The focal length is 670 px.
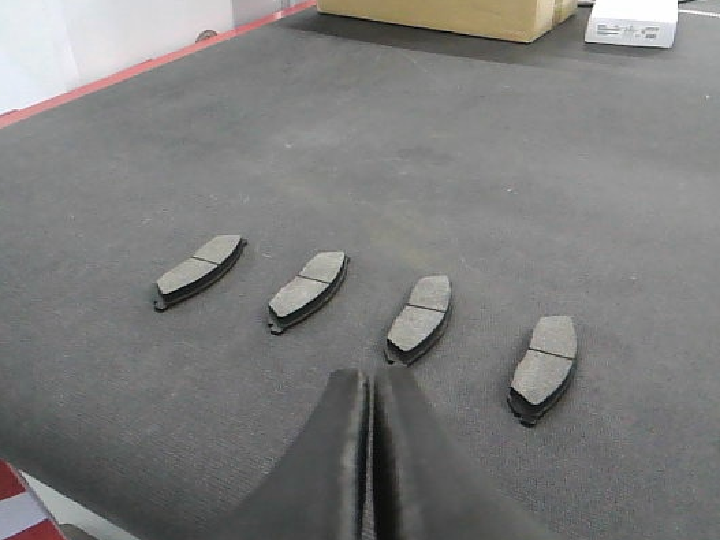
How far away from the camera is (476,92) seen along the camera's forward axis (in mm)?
969

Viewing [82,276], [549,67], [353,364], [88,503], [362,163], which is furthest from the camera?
[549,67]

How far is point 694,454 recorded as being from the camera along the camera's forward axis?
42.9 cm

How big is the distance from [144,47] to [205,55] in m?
0.10

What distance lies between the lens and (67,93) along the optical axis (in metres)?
0.99

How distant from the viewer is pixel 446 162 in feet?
2.56

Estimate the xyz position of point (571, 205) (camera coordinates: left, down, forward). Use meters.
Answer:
(-0.217, -0.066, 0.690)

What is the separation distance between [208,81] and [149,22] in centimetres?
20.4

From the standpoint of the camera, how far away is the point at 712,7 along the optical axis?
1.35 m

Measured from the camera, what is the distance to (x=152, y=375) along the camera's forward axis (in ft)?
1.65

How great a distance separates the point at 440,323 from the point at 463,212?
0.19m

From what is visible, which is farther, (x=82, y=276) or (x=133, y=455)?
(x=82, y=276)

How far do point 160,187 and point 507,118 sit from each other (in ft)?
1.48

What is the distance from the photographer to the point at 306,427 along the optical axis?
0.313ft

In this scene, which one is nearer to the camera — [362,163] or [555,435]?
[555,435]

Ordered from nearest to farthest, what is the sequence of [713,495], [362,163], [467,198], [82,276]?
[713,495], [82,276], [467,198], [362,163]

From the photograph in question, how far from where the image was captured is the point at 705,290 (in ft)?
1.86

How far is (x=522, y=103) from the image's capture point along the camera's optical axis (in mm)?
930

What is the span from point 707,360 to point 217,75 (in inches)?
32.07

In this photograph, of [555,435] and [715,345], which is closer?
[555,435]

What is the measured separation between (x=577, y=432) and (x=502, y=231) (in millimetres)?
250

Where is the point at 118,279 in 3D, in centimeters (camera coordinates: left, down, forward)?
(21.3, 0.8, 60.2)

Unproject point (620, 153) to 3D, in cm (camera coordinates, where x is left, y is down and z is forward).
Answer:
(-30.6, -13.7, 78.9)
